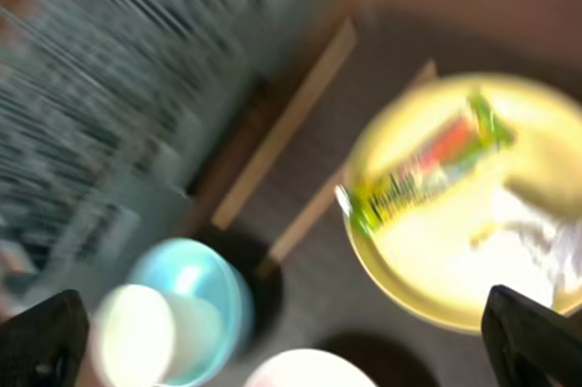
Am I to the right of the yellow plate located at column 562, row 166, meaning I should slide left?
No.
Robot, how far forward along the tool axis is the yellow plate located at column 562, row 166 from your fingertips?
18.9 centimeters.
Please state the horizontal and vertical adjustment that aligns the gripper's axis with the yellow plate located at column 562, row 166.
Right by 20.0 centimeters; down by 3.9 centimeters.
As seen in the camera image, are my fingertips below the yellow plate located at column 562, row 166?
Yes.
